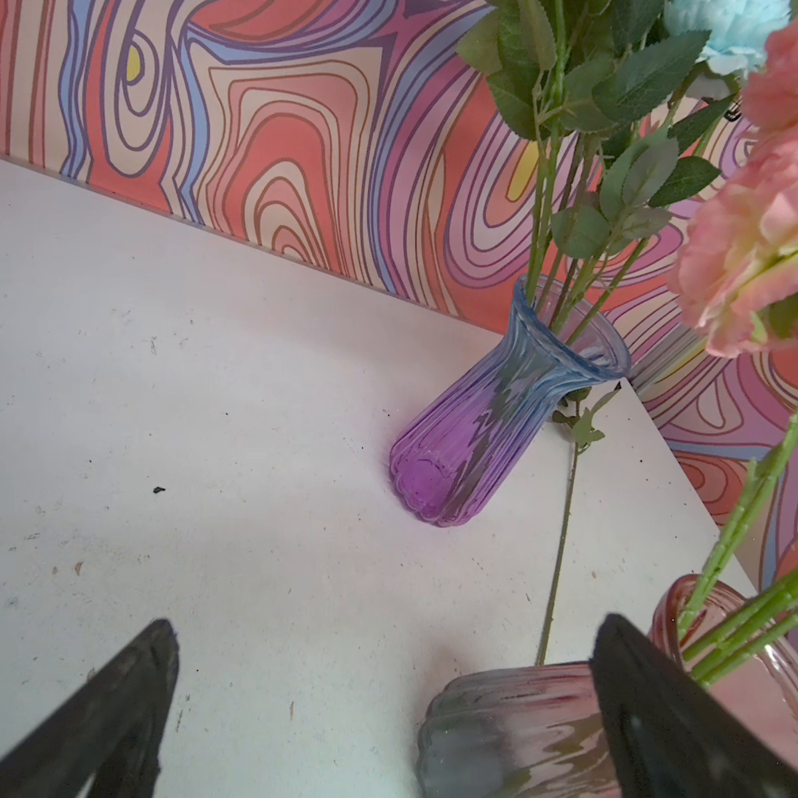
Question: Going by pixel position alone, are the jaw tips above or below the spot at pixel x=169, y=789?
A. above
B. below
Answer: A

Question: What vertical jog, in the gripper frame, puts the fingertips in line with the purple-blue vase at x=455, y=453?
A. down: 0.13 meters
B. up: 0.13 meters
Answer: A

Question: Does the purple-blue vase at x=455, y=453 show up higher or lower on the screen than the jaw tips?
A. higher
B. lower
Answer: A

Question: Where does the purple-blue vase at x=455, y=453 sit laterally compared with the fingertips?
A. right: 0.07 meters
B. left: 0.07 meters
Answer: A

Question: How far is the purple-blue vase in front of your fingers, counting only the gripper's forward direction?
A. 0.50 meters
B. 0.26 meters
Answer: B

